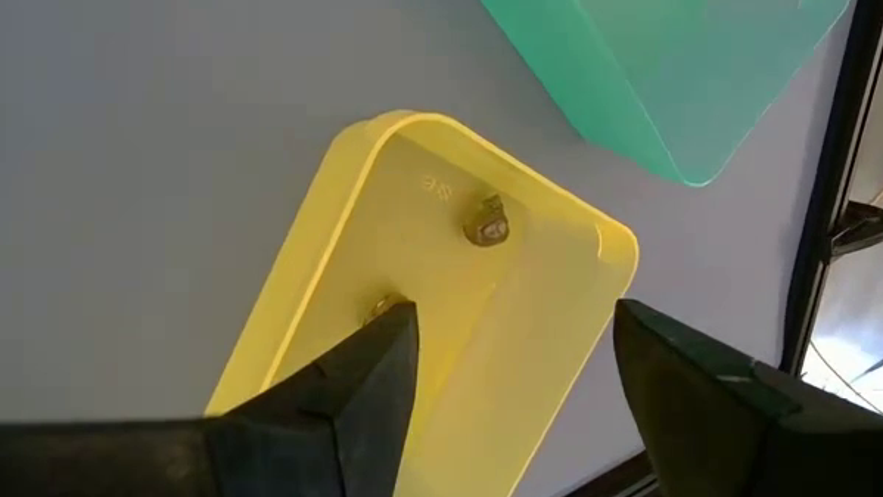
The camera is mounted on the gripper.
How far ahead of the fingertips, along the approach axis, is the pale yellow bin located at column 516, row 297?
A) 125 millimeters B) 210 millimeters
A) 125 millimeters
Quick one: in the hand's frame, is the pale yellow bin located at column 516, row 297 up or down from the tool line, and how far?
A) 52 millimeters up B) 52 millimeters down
B) 52 millimeters down
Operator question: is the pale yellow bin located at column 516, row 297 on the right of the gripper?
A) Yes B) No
A) Yes
